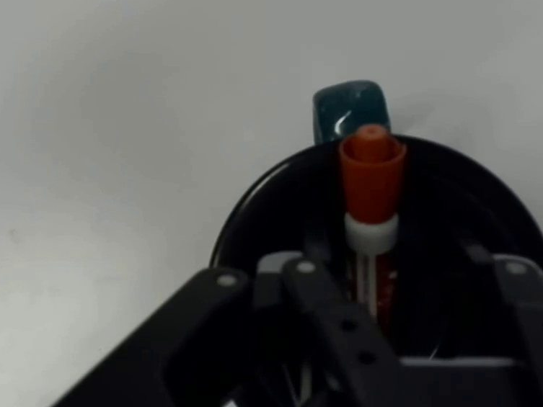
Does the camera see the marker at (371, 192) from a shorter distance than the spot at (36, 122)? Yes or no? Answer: yes
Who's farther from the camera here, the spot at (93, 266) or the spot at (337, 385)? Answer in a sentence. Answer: Between the spot at (93, 266) and the spot at (337, 385), the object deeper in the scene is the spot at (93, 266).
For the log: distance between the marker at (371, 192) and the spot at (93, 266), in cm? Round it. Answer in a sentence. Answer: The actual distance between the marker at (371, 192) and the spot at (93, 266) is close to 16cm.
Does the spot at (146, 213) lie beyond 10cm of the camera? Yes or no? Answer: yes
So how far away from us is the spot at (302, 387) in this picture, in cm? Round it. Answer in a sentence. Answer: Seen from the camera, the spot at (302, 387) lies at a depth of 11cm.
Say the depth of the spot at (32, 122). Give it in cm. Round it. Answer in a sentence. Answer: The spot at (32, 122) appears at a camera distance of 28cm.
